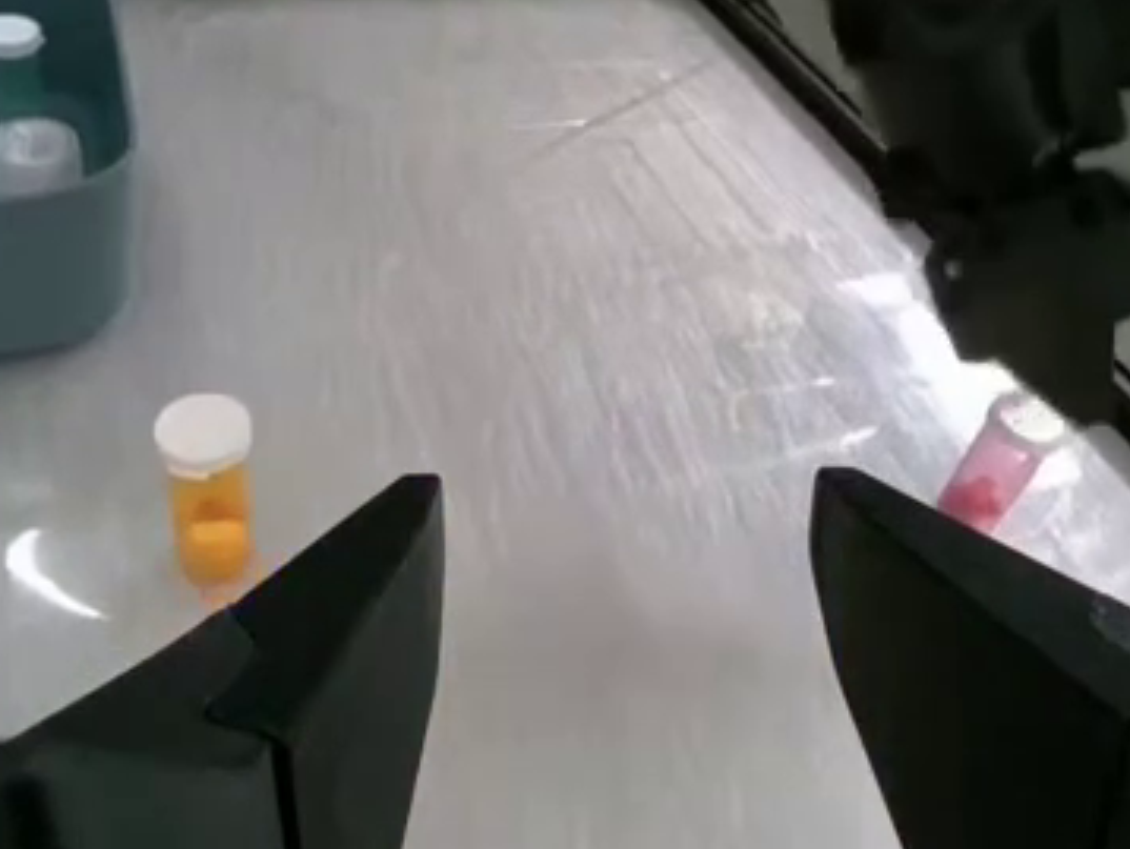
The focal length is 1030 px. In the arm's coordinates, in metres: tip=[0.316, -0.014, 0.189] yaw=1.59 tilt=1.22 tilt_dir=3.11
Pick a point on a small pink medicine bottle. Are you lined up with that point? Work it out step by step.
Small pink medicine bottle: at (1002, 459)
Where the gripper would land if lowered straight down: below the picture
Error right in the picture ≈ 0.165 m
Error up in the picture ≈ 0.172 m
Picture right, in the arm's axes = (cos(yaw), sin(yaw)) = (cos(1.59), sin(1.59)) = (-0.019, 1.000)
Picture up, in the arm's axes = (-sin(yaw), cos(yaw)) = (-1.000, -0.019)
Move = error right × picture right + error up × picture up = 0.165 × (-0.019, 1.000) + 0.172 × (-1.000, -0.019) = (-0.175, 0.162) m
Target = tip + move = (0.316, -0.014) + (-0.175, 0.162) = (0.141, 0.148) m
Length of the move = √((-0.175)² + 0.162²) = 0.238 m
Lined up (within 0.02 m)? 0.238 ≥ 0.02, so no
